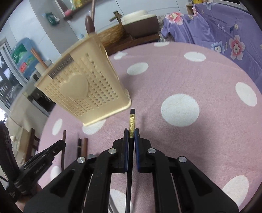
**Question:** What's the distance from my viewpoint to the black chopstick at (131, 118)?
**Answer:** About 13.5 centimetres.

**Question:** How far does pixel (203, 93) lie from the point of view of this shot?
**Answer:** About 15.8 centimetres.

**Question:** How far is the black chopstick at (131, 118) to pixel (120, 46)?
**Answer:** About 62.5 centimetres.

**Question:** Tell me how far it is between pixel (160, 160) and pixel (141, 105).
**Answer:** About 14.3 centimetres.

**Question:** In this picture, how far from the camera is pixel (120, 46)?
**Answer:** About 59.7 centimetres.

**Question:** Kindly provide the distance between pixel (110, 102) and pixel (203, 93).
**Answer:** About 18.3 centimetres.

